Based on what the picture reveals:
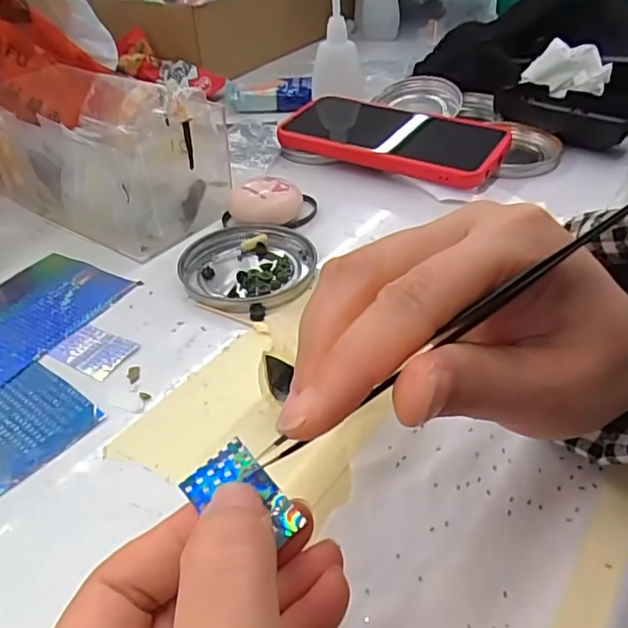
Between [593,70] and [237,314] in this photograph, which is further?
[593,70]

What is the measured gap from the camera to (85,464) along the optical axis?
237 mm

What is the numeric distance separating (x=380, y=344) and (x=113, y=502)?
14.4 centimetres

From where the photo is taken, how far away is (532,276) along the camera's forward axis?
5.60 inches

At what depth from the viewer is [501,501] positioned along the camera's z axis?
0.708ft

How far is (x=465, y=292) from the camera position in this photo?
143 mm

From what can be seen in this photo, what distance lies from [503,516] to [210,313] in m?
0.179

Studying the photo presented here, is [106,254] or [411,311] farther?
[106,254]

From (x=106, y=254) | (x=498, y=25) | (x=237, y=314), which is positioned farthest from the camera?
(x=498, y=25)

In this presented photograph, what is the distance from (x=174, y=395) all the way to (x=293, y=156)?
0.258 metres

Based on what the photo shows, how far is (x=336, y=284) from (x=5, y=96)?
38.0 centimetres

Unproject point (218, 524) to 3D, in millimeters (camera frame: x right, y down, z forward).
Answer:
(-20, 45, 120)

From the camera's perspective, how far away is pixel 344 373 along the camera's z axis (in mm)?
137

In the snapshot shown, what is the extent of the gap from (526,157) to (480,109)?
10.2 cm

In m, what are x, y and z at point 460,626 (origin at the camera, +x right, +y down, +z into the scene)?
(0.047, 0.101, 0.181)

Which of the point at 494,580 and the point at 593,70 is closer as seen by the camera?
the point at 494,580

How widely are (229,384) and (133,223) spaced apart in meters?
0.138

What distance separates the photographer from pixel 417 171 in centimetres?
40.8

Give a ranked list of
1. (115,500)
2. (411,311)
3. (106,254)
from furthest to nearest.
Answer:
(106,254) > (115,500) > (411,311)

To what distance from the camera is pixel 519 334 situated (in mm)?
161

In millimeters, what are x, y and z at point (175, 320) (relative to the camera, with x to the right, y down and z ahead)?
(-75, 4, 311)

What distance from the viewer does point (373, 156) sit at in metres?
0.415

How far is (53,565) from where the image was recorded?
0.202 metres
